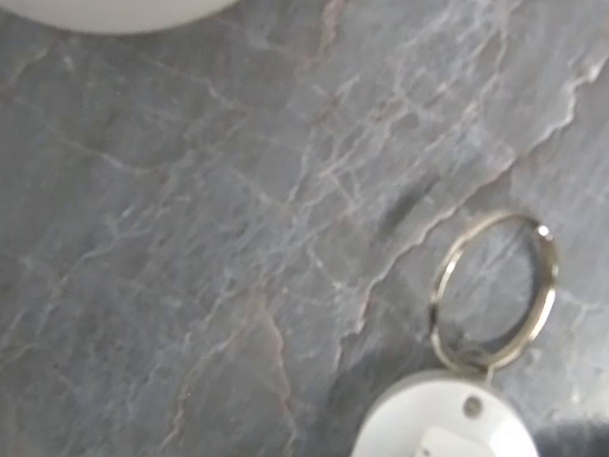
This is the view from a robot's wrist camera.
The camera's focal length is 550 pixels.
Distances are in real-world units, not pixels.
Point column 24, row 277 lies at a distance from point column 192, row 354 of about 3.3 centimetres.
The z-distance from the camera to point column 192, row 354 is 10.0 centimetres.
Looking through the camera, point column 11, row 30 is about 10.5 centimetres away.
